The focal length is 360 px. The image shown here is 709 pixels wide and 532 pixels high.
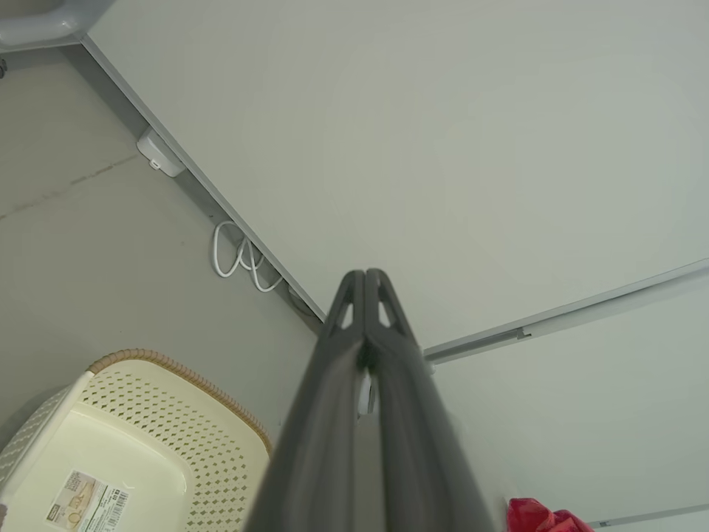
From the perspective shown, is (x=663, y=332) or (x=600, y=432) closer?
(x=663, y=332)

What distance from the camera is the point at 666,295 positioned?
2.438 ft

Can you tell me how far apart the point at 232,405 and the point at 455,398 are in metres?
0.756

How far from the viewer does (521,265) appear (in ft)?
2.488

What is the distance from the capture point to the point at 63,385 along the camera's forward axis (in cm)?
46.8

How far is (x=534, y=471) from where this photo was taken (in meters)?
1.195

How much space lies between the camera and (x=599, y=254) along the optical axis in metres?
0.719

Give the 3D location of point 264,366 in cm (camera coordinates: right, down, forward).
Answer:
(-18.8, 21.3, 78.1)

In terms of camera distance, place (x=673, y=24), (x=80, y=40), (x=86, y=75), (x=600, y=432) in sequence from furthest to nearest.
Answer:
(x=600, y=432), (x=86, y=75), (x=80, y=40), (x=673, y=24)

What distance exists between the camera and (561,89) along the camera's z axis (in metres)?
0.551

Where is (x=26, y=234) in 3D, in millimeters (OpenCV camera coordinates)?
(-438, -42, 491)

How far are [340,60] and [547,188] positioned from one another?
43.5cm

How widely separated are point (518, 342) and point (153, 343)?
792 millimetres

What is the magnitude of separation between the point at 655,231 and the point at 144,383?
90.3cm

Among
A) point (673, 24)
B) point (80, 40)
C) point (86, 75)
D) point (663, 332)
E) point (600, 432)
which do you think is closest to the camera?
point (673, 24)

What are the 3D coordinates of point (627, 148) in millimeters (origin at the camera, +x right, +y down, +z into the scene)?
(477, -205, 589)

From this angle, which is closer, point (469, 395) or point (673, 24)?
point (673, 24)

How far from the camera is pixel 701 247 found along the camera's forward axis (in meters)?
0.674

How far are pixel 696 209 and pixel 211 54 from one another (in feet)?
3.021

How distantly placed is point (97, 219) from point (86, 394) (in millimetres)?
282

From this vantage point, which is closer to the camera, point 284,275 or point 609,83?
point 609,83

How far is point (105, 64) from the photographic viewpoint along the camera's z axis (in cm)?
61.8

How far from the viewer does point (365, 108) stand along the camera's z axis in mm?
610
